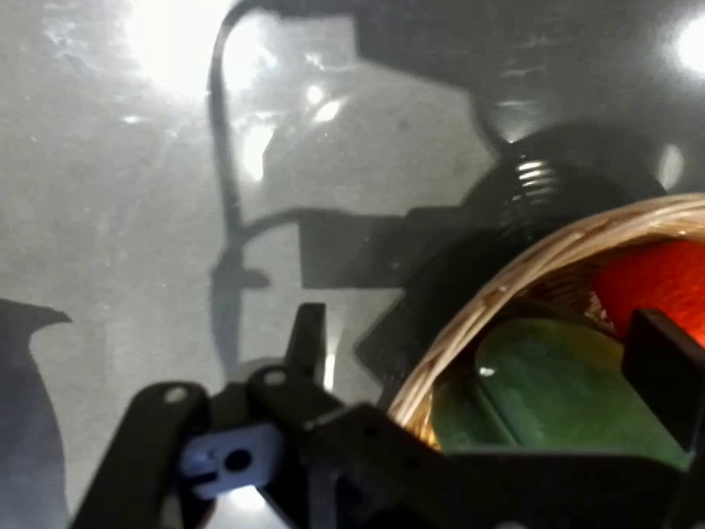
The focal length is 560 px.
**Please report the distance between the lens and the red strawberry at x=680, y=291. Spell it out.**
seven inches

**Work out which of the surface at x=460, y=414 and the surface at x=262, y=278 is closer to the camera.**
the surface at x=460, y=414

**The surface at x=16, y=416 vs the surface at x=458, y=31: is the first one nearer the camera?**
no

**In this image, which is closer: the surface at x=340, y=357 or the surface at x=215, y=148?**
the surface at x=215, y=148

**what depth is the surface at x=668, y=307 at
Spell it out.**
seven inches

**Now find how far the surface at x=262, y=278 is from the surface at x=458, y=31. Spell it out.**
five inches

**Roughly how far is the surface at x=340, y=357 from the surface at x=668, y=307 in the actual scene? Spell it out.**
five inches

